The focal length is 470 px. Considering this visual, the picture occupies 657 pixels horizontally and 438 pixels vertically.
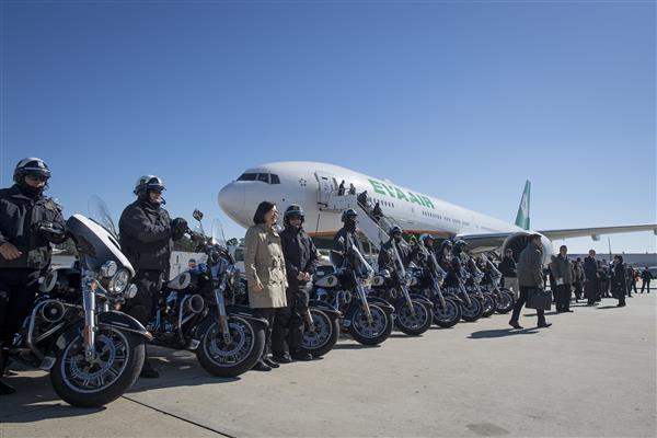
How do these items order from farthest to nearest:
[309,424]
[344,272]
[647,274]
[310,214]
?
[647,274] → [310,214] → [344,272] → [309,424]

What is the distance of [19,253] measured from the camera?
368cm

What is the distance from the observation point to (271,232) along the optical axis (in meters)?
4.96

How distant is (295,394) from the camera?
3727 millimetres

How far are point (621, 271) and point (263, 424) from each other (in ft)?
49.0

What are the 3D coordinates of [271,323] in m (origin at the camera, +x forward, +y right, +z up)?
(4.79, -0.59, -1.07)

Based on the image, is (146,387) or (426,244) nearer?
(146,387)

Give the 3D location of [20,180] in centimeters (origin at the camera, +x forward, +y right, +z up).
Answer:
(402, -264, 33)

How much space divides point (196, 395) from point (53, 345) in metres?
1.09

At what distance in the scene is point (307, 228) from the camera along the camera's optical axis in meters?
15.6

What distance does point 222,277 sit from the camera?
4613 mm

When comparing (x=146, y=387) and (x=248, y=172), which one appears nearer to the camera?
(x=146, y=387)

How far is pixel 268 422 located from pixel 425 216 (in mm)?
18659

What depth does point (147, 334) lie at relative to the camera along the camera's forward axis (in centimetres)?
335

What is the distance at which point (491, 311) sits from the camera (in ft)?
34.0

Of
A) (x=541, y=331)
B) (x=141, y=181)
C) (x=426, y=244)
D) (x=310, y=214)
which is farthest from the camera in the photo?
(x=310, y=214)

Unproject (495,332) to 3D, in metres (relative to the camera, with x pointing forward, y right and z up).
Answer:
(7.73, 2.75, -1.87)

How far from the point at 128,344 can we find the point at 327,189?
41.3 feet

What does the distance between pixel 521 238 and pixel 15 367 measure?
56.3ft

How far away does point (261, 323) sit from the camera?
4316mm

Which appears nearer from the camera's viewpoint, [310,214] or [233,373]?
[233,373]

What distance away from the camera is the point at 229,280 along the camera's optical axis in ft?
16.2

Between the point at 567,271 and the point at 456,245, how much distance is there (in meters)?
3.82
